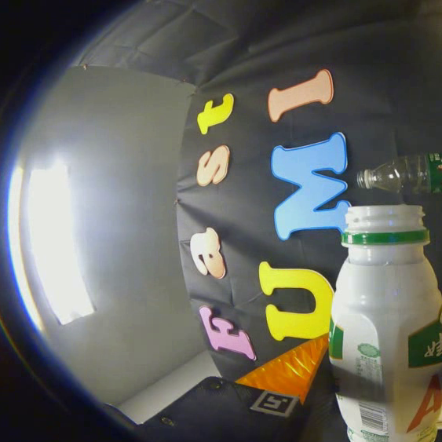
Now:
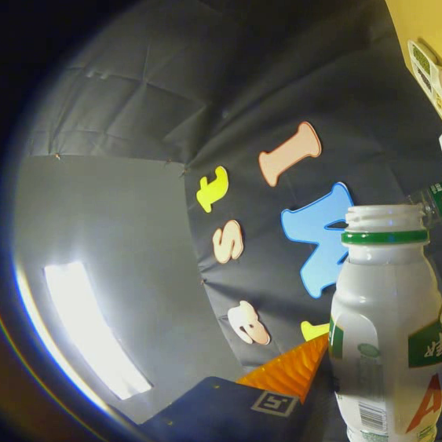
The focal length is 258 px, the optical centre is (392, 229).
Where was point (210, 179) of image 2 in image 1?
[215, 103]
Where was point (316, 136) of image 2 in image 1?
[332, 85]
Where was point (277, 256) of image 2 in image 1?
[257, 189]
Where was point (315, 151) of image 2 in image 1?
[326, 98]
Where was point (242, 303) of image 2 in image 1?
[209, 230]
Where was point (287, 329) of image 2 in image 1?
[245, 266]
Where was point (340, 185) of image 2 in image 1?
[339, 135]
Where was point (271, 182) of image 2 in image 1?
[273, 117]
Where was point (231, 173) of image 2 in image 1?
[238, 102]
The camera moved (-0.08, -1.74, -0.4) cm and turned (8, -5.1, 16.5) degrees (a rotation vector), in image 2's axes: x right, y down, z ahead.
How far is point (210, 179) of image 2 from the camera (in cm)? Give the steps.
In image 1: (215, 103)
Lens distortion: too large to triangulate
Depth by eye ~ 99.6 cm
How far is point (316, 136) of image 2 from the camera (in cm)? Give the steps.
In image 1: (332, 85)
Lens distortion: too large to triangulate
Depth by eye ~ 86.3 cm
